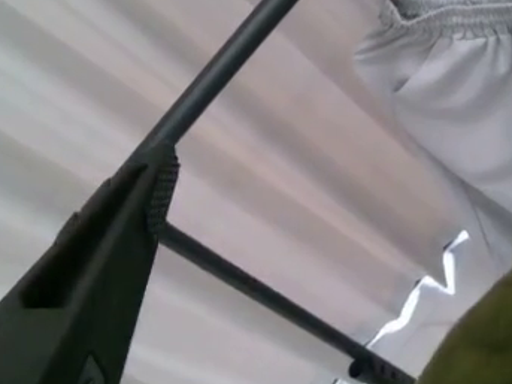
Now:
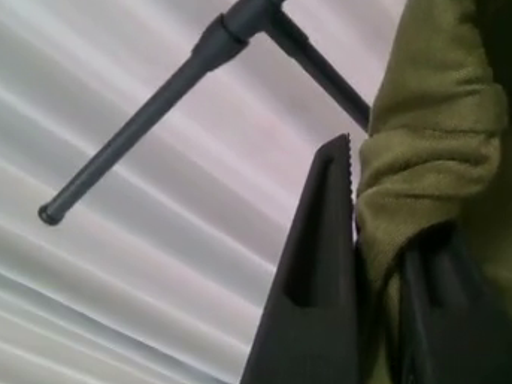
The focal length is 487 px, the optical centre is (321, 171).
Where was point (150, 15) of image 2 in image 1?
out of view
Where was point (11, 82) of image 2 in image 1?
out of view
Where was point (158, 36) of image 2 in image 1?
out of view
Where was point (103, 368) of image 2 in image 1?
out of view
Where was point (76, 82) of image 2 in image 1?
out of view
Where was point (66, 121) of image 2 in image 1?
out of view
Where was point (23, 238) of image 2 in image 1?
out of view
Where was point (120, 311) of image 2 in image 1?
out of view
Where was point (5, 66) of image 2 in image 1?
out of view
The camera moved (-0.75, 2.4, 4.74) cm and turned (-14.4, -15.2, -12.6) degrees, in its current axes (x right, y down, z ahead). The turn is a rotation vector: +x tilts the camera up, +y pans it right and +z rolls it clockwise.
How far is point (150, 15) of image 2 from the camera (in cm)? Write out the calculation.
Match in image 1: out of view, so can't triangulate
Depth by eye ≈ 101.0 cm
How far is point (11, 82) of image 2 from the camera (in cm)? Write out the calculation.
Match in image 1: out of view, so can't triangulate
Depth by eye ≈ 106.4 cm
